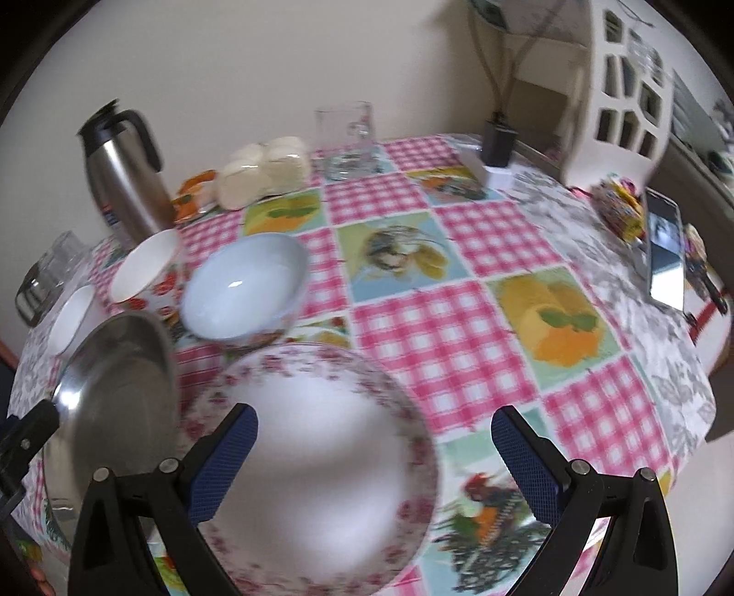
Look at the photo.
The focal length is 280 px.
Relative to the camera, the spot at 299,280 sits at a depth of 0.228 m.
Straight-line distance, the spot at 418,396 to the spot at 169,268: 0.260 m.
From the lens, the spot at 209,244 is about 0.331 m away.
